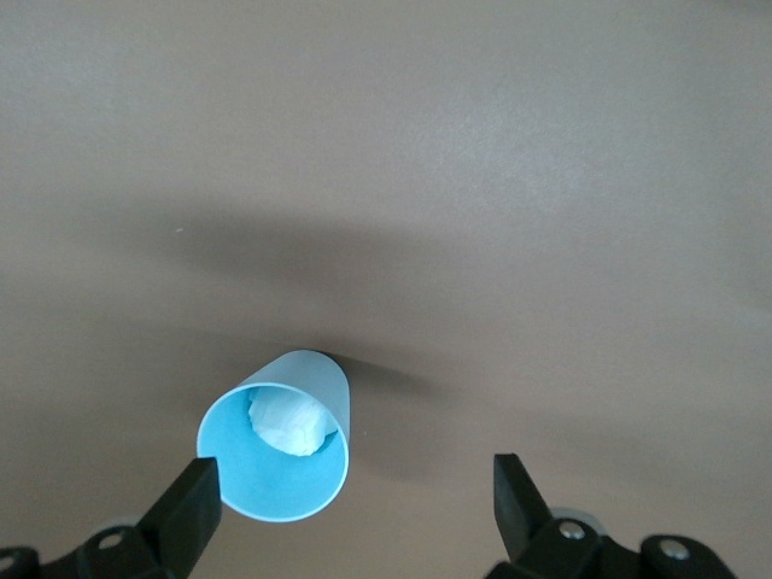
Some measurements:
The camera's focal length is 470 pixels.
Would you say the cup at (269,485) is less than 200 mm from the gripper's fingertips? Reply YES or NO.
YES
